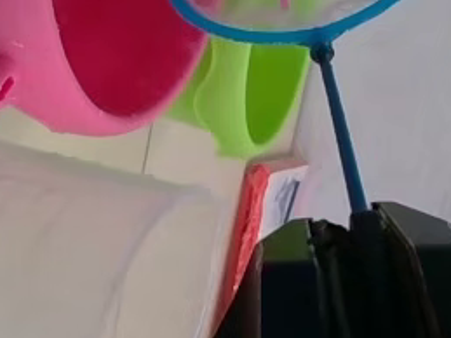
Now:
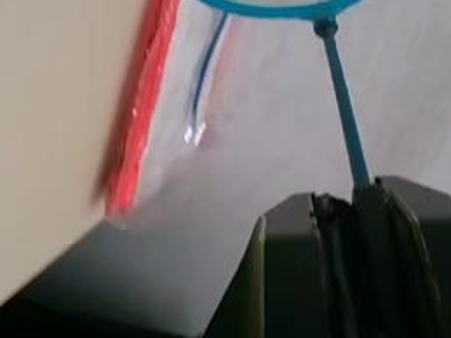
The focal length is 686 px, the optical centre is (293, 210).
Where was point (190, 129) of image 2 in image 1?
hidden
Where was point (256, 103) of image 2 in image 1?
hidden
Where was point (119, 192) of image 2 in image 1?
out of view
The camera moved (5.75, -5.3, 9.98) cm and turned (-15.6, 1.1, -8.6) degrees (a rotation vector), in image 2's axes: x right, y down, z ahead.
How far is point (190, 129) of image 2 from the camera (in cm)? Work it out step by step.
Same point in image 1: hidden, so can't triangulate
Depth by eye ~ 71.5 cm
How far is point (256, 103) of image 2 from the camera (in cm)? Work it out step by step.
Same point in image 1: hidden, so can't triangulate
Depth by eye ~ 69.2 cm
